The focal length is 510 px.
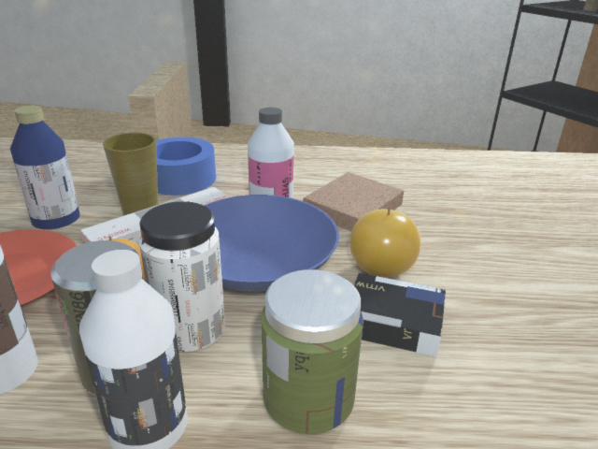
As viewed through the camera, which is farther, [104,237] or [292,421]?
[104,237]

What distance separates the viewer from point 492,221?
2.337 ft

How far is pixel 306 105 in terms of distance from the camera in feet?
9.545

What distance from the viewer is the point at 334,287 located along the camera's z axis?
39.4cm

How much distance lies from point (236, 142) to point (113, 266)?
251.6 centimetres

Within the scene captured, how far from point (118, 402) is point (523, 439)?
12.42 inches

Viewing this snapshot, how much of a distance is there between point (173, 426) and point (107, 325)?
0.110m

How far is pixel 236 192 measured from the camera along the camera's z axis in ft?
2.536

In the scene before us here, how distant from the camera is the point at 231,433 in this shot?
41.0 centimetres

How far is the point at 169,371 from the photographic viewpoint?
368mm

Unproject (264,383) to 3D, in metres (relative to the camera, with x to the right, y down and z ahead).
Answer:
(-0.027, 0.128, 0.412)

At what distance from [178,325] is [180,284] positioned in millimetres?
46

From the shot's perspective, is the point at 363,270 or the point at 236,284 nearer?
the point at 236,284

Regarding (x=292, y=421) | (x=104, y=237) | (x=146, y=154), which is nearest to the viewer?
(x=292, y=421)

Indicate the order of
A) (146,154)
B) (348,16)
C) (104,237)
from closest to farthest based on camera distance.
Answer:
(104,237)
(146,154)
(348,16)

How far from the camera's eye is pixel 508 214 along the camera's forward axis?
0.729 m

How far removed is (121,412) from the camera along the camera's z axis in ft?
1.195

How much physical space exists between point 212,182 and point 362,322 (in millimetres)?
465

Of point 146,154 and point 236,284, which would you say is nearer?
point 236,284

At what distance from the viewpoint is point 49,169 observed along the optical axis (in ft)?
2.082

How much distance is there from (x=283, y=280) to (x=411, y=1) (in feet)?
8.152

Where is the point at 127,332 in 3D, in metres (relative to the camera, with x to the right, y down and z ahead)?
(-0.112, 0.071, 0.335)

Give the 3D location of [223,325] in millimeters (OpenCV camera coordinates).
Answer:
(-74, 99, 502)
